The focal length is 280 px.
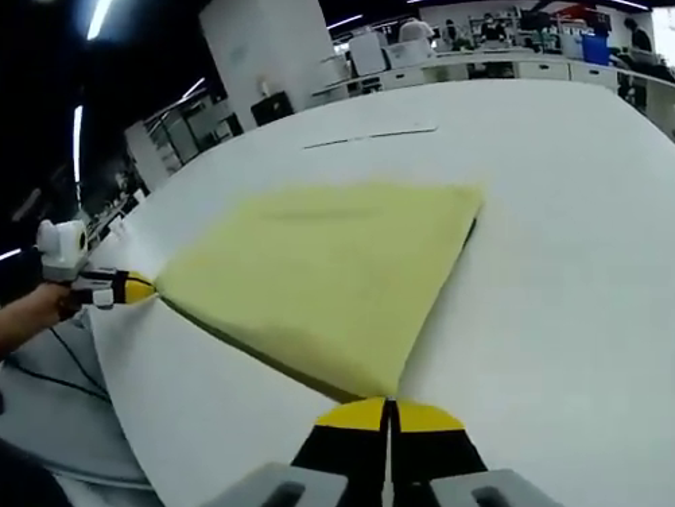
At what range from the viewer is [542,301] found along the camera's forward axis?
13.8 cm

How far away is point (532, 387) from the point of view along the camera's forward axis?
0.103 meters

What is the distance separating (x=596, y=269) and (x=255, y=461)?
0.253 meters

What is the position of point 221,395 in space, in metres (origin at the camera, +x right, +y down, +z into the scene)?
(-0.088, 0.101, 0.177)

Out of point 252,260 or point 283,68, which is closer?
point 252,260

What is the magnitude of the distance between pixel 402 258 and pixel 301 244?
10.7 centimetres

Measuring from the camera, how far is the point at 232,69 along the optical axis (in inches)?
108.53

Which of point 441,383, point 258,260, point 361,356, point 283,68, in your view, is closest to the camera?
point 441,383

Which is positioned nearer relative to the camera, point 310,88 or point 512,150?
point 512,150

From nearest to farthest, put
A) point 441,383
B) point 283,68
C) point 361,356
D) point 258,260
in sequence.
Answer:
point 441,383, point 361,356, point 258,260, point 283,68

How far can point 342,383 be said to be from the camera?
14.7 centimetres

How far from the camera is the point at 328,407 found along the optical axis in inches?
5.52

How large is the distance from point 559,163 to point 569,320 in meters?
0.219

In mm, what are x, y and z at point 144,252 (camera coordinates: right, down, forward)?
(-451, -7, 551)

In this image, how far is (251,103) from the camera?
9.628 ft

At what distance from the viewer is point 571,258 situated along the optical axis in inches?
5.90

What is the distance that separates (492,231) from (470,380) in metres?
0.131

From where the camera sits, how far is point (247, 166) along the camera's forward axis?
2.221 ft

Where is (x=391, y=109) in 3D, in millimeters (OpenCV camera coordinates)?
(118, -348, 616)

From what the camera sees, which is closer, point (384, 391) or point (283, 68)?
point (384, 391)

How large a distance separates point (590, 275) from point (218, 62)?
398.7 cm

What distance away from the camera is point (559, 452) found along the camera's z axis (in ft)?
0.232

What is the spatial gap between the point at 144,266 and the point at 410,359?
1.795ft
